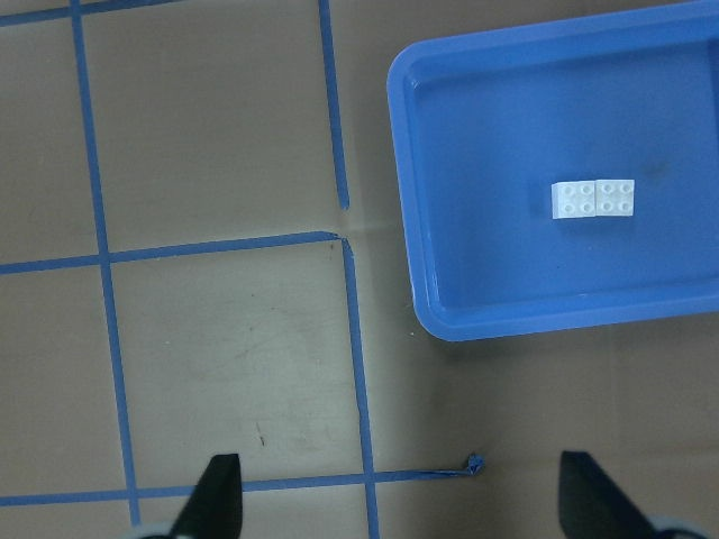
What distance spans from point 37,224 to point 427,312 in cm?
39.4

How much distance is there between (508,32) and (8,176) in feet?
1.628

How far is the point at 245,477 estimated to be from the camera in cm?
51.7

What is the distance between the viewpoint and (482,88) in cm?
48.1

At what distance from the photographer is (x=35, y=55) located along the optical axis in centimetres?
50.8

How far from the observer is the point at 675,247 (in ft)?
1.567

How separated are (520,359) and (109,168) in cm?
43.9

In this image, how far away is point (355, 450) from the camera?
508 millimetres

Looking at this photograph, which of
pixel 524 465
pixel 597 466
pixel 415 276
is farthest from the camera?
pixel 524 465

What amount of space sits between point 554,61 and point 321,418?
0.401 meters

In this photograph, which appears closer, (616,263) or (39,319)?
(616,263)

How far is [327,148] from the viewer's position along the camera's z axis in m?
0.494

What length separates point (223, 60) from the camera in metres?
0.496

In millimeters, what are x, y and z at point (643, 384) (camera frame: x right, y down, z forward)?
(262, 109, 488)

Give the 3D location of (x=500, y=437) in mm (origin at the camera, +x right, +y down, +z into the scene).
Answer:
(131, 162, 499)

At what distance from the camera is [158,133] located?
0.504 metres

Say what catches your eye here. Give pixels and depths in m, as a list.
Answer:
- blocks (592, 199): 0.461 m
- tray (540, 326): 0.459 m

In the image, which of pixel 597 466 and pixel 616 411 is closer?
pixel 597 466
